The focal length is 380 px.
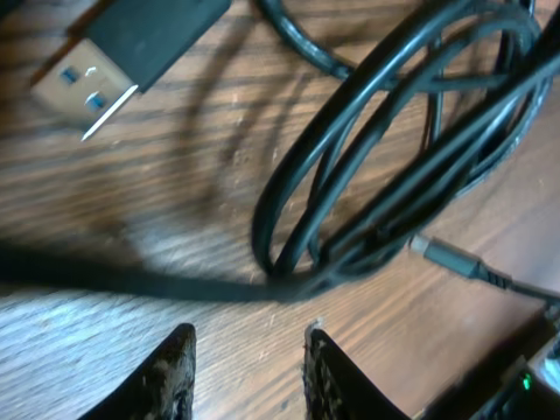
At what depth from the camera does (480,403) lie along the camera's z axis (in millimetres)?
371

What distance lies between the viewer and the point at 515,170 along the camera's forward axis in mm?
224

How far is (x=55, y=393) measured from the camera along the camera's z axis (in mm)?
98

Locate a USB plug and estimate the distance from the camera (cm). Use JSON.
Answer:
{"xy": [132, 47], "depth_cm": 7.2}

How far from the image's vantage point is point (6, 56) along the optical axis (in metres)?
0.061

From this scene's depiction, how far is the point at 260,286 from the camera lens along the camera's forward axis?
0.131m

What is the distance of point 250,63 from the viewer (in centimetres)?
9.0

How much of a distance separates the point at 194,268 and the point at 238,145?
1.50 inches

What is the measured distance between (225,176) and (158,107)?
0.087ft

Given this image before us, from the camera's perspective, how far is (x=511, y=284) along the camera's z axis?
324mm

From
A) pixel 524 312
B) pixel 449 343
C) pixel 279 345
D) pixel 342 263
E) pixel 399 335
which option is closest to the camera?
pixel 342 263

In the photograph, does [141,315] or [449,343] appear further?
[449,343]

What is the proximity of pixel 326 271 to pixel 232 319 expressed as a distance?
36 mm

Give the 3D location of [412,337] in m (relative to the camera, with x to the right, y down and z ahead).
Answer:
(0.085, 0.082, 0.249)

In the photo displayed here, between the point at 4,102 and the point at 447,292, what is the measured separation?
252mm

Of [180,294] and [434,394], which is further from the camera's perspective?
[434,394]

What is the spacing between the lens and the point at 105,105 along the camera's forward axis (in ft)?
0.244

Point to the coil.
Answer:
(411, 189)

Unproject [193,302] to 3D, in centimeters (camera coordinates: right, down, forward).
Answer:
(-2.7, 2.8, 11.5)

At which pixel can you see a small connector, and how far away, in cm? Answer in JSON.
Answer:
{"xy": [459, 259], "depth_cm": 22.1}
